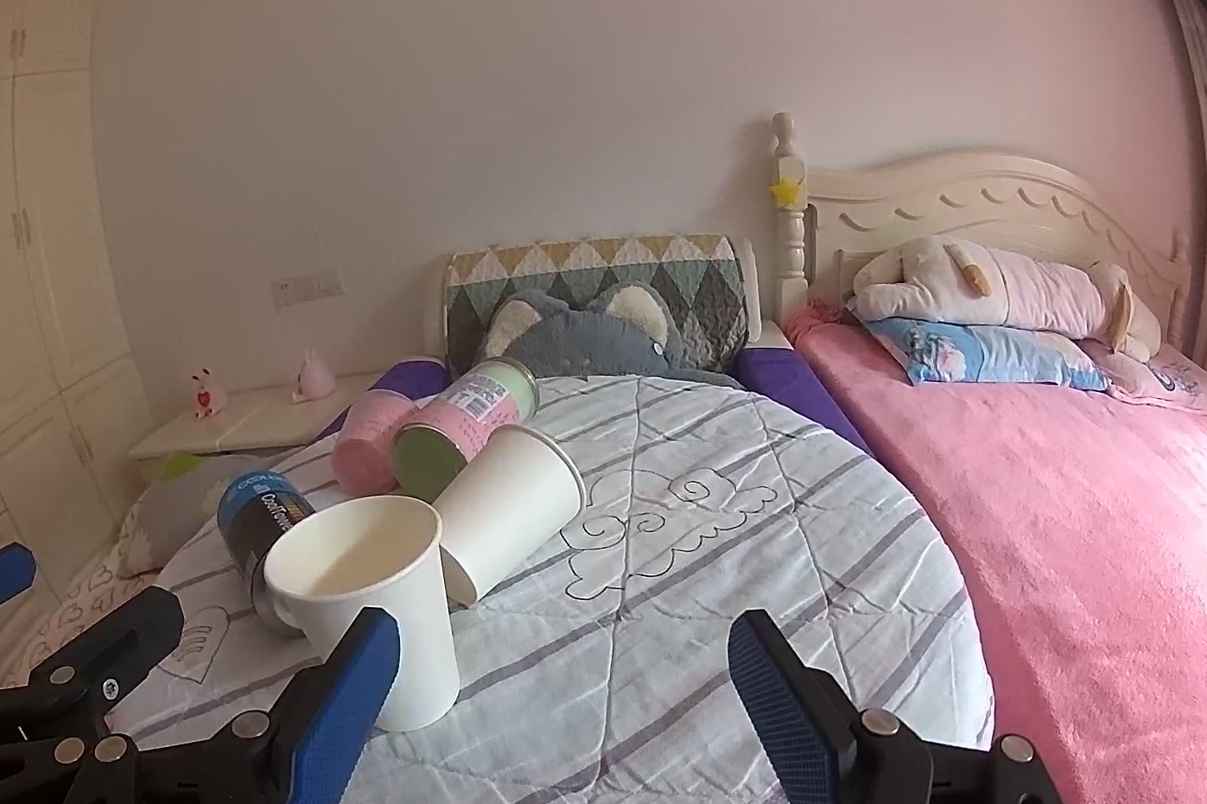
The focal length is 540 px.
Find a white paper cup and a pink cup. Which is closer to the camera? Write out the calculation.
White paper cup: pixel (520, 490), depth ≈ 28.5 cm
Pink cup: pixel (362, 458), depth ≈ 37.7 cm
Compare the depths: 28.5 < 37.7
Closer: white paper cup
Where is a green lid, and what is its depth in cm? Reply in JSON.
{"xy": [429, 458], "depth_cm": 35.5}
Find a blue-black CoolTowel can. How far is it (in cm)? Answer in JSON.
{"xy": [261, 505], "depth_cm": 27.6}
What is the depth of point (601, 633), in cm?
25.2
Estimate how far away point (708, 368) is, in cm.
105.9
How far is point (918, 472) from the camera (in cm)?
59.4
